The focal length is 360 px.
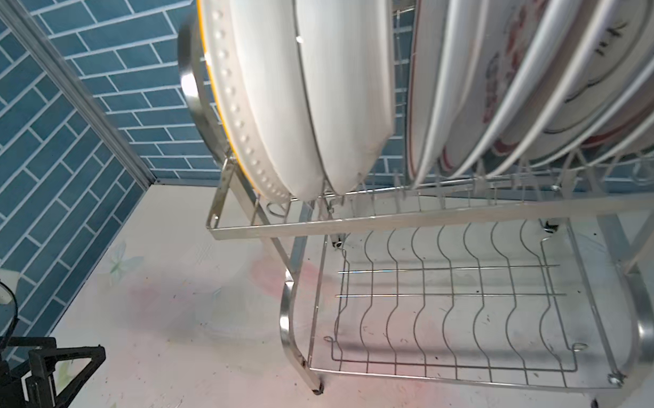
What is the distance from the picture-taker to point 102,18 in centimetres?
58.3

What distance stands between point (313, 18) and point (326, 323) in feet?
1.421

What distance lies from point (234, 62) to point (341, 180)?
9.6 centimetres

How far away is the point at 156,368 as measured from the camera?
0.543m

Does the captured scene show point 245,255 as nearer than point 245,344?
No

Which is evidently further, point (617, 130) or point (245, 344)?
point (245, 344)

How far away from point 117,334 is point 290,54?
0.625m

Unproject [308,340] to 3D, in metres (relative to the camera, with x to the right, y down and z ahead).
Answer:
(-0.030, 0.190, 0.522)

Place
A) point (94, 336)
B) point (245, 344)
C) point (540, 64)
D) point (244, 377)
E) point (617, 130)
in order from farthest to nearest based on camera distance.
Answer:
point (94, 336) > point (245, 344) > point (244, 377) > point (617, 130) > point (540, 64)

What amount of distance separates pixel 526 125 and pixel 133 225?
2.594 feet

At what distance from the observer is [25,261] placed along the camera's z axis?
0.638 m

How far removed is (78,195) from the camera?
2.419 feet

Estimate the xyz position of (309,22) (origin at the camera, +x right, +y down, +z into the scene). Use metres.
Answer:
(-0.010, -0.083, 0.184)

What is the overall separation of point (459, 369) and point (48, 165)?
0.812 metres

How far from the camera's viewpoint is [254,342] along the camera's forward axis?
0.539 m

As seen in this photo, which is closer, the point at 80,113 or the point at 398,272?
the point at 398,272

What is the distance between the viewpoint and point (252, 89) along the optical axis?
0.195 metres

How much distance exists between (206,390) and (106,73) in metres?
0.580

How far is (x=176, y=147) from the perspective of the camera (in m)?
0.782

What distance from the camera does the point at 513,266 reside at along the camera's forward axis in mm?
533

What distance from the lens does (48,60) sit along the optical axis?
66.3cm

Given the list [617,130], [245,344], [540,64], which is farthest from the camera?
[245,344]

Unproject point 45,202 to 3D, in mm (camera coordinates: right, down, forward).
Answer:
(-576, -4, 673)
